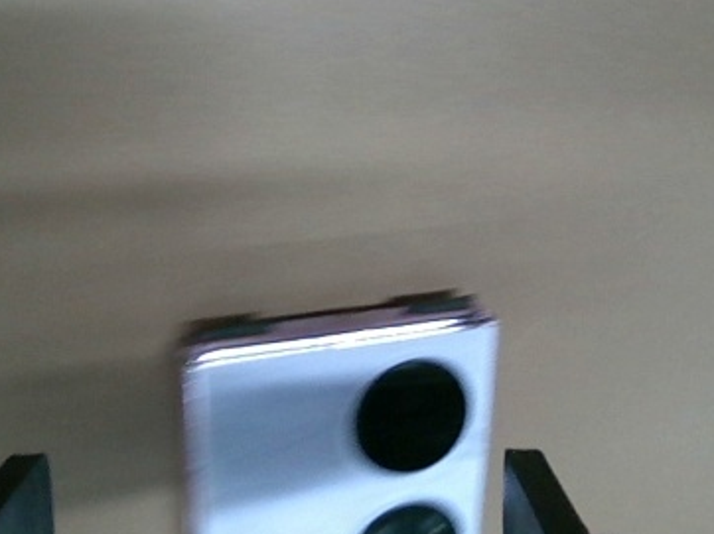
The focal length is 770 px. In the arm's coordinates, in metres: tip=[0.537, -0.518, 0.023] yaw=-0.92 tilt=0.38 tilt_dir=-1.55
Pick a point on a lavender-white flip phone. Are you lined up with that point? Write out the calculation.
Lavender-white flip phone: at (344, 475)
Going straight down, the gripper lands at: (264, 424)
Error right in the image ≈ 0.020 m
Error up in the image ≈ -0.019 m
Image right, in the arm's axes = (cos(yaw), sin(yaw)) = (cos(-0.92), sin(-0.92)) = (0.606, -0.796)
Image up, in the arm's axes = (-sin(yaw), cos(yaw)) = (0.796, 0.606)
Move = error right × image right + error up × image up = 0.020 × (0.606, -0.796) + (-0.019) × (0.796, 0.606) = (-0.003, -0.027) m
Goal = tip + move = (0.537, -0.518) + (-0.003, -0.027) = (0.534, -0.545) m
Distance to move = √((-0.003)² + (-0.027)²) = 0.027 m
Lined up (within 0.02 m)? 0.027 ≥ 0.02, so no
